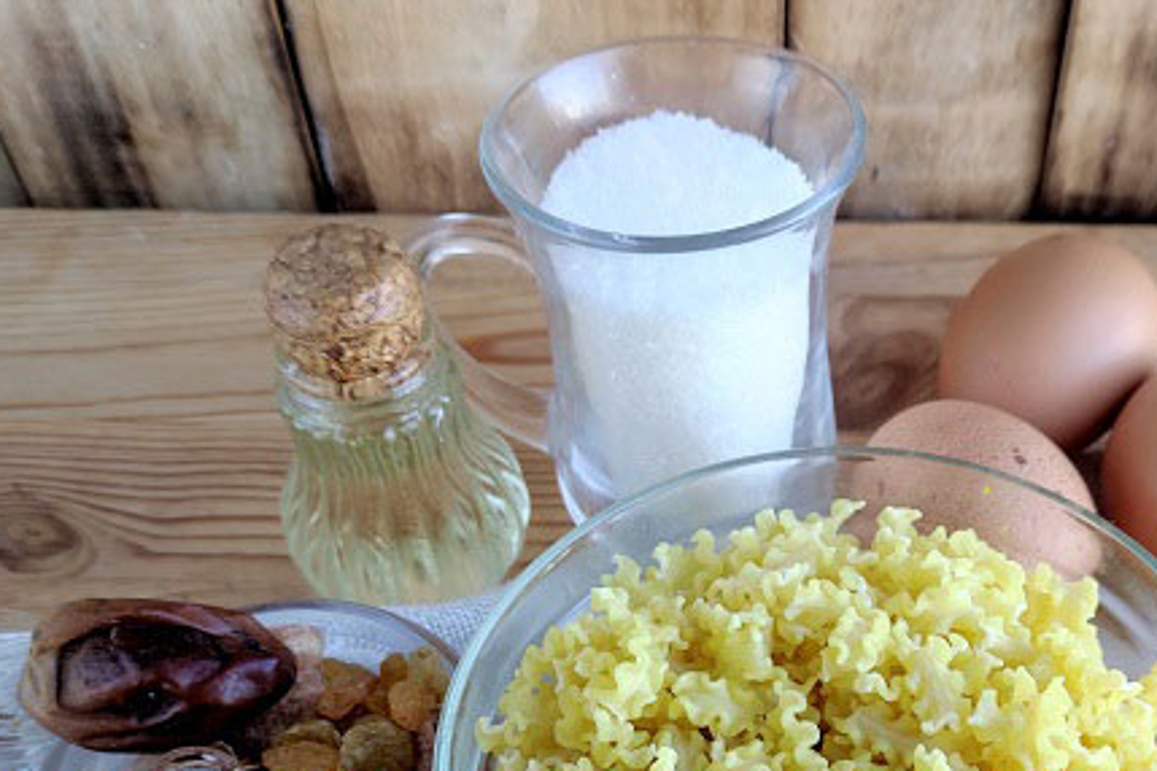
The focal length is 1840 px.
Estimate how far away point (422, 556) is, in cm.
38.8
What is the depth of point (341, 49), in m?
0.434
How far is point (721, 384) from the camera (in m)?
0.367
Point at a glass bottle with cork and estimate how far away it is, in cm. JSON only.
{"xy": [381, 432], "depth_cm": 36.6}
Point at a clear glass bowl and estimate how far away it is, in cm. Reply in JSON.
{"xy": [807, 489], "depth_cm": 35.6}
